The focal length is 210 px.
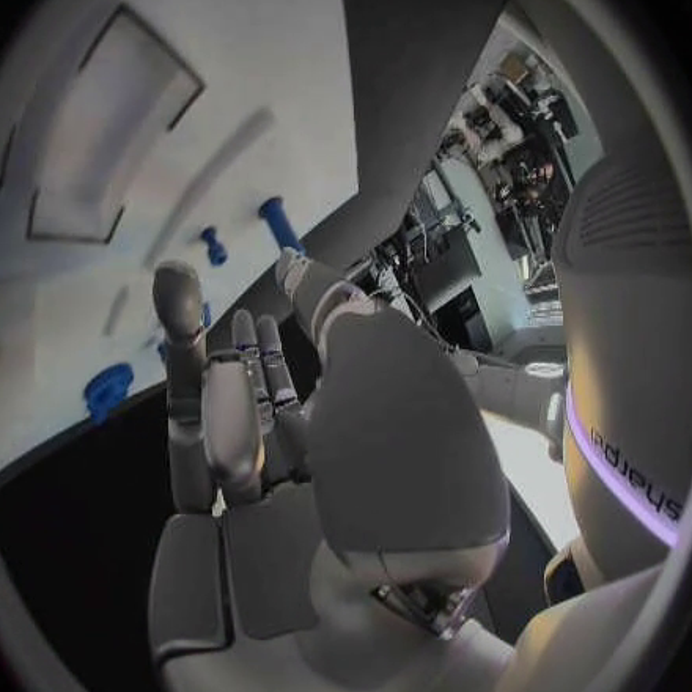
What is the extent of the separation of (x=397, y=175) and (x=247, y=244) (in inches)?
8.87

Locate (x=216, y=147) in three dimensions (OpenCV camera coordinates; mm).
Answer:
(-63, -81, 76)

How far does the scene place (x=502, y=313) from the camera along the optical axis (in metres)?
2.564

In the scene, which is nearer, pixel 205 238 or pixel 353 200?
pixel 205 238

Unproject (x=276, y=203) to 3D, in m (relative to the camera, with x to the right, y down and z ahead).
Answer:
(-0.051, -0.087, 0.141)

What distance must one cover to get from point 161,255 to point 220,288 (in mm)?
107

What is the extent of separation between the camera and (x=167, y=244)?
0.098 meters

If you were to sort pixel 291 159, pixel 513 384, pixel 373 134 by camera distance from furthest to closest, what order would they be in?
pixel 513 384 → pixel 373 134 → pixel 291 159

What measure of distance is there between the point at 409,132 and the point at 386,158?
0.036m

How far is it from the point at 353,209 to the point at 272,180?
180 mm

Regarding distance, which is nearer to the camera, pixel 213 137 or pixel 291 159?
pixel 213 137

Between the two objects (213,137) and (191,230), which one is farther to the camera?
(191,230)

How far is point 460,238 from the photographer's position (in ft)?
4.470

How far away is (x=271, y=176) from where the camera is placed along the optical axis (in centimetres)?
12.4

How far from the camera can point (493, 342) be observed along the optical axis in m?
2.660

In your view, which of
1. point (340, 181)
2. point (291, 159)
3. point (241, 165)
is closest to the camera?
point (241, 165)

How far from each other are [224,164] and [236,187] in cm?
2.1

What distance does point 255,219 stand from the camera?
14.9 centimetres

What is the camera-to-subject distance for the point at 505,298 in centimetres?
251.7

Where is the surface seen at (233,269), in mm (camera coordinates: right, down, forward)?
(-114, -64, 192)

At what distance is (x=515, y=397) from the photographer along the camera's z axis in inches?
13.83

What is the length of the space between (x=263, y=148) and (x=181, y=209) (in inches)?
2.19

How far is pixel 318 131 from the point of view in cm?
11.7
